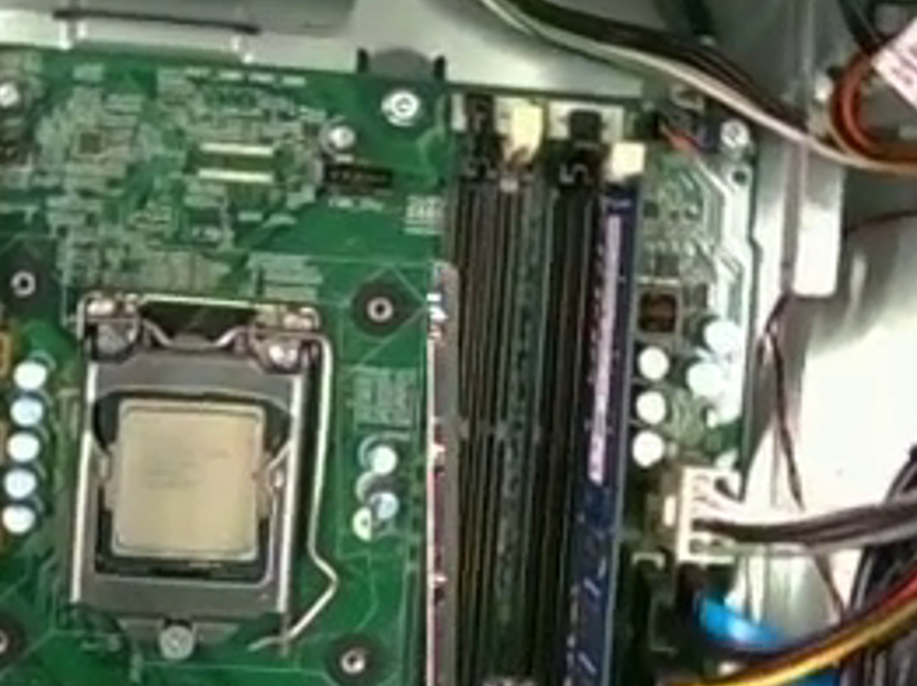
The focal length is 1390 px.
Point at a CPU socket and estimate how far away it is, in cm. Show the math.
Position in the image: (204, 390)
Edges: (195, 628), (204, 302)
Size in pixels = sqrt((204 - 195)^2 + (628 - 302)^2) = 326 px
Actual size: about 6.8 cm
Distance = focal length * actual size / size in pixels = 1390 * 6.8 / 326 = 29.0 cm
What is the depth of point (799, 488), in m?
0.295
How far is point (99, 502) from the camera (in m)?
0.286
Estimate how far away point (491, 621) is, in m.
0.292
